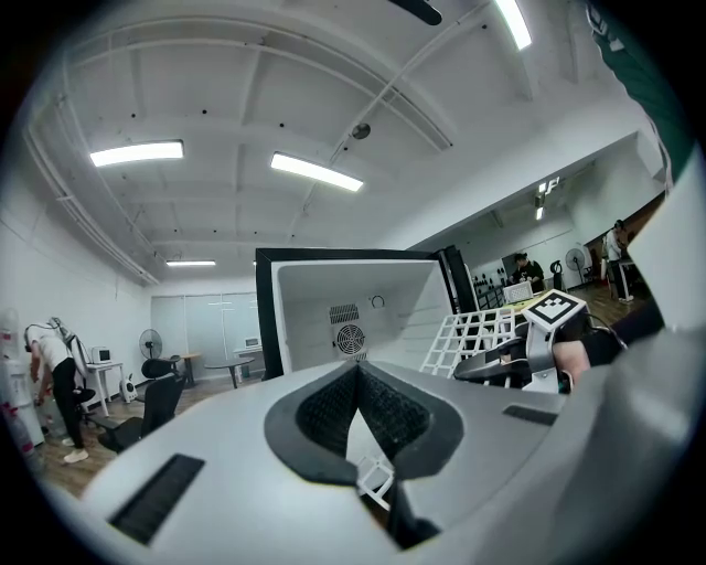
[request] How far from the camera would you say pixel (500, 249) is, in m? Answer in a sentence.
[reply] In this image, the depth of pixel (500, 249) is roughly 4.230m.
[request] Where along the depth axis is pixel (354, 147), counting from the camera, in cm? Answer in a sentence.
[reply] In camera coordinates, pixel (354, 147) has a depth of 228.5cm.
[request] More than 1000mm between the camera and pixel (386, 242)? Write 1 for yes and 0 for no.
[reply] 1
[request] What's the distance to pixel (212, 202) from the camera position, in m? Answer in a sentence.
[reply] The range from the camera to pixel (212, 202) is 2.582m.
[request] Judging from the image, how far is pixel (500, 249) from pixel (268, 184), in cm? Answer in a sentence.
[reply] A string stretched from pixel (500, 249) to pixel (268, 184) would measure 649.4cm.
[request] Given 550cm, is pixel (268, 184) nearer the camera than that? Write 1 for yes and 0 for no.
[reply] 1
